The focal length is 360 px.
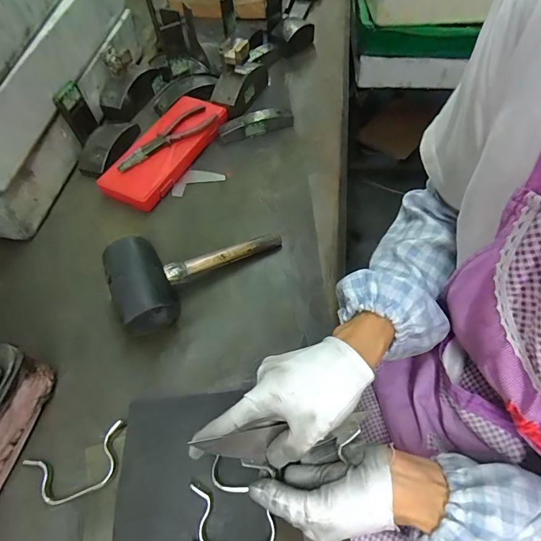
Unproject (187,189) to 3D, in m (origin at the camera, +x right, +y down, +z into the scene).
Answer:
(-0.139, -0.134, 0.593)

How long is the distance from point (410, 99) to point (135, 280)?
60.14 inches

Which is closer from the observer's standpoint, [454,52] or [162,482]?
[162,482]

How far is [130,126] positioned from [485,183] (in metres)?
0.60

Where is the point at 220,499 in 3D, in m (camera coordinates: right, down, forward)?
(-0.048, 0.221, 0.344)

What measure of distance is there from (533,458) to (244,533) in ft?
0.87

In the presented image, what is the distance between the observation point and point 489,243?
10.20 inches

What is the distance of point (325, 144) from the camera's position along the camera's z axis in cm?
64.9

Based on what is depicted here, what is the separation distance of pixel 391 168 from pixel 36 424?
1555 millimetres

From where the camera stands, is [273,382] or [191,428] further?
[191,428]

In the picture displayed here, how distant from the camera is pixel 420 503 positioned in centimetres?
26.9

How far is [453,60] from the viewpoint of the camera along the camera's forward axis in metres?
1.09

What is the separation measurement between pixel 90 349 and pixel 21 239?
22.9 cm

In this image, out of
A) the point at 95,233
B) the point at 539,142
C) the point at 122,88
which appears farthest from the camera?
the point at 122,88

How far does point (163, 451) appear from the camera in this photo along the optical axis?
0.37 metres

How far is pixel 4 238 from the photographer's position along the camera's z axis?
1.775ft

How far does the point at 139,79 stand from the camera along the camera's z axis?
0.69 meters

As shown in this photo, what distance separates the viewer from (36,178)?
0.53m

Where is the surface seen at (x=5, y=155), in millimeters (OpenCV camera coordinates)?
(-347, -150, 465)

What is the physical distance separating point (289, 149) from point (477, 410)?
496 millimetres

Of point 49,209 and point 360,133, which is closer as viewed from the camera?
point 49,209

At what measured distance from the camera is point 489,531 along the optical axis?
242mm

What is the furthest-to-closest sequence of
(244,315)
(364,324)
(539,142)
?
(244,315), (364,324), (539,142)
